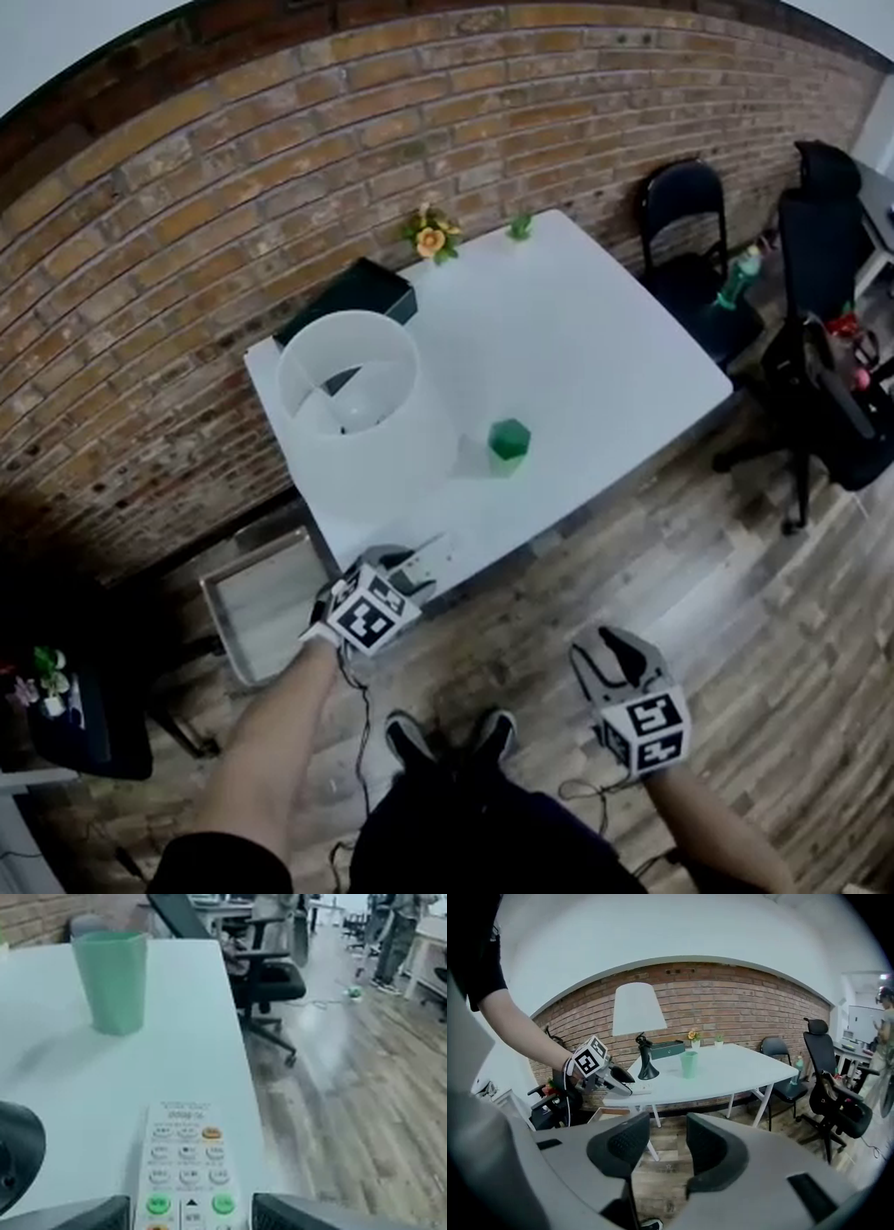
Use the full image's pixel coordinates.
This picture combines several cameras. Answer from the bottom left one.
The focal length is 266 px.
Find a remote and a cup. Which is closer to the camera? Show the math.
Remote: at (192, 1217), depth ≈ 10.4 cm
Cup: at (109, 981), depth ≈ 22.8 cm
Comparison: 10.4 < 22.8
Answer: remote
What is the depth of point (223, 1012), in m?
0.304
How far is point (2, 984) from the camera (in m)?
0.408
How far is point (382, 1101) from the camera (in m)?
1.275
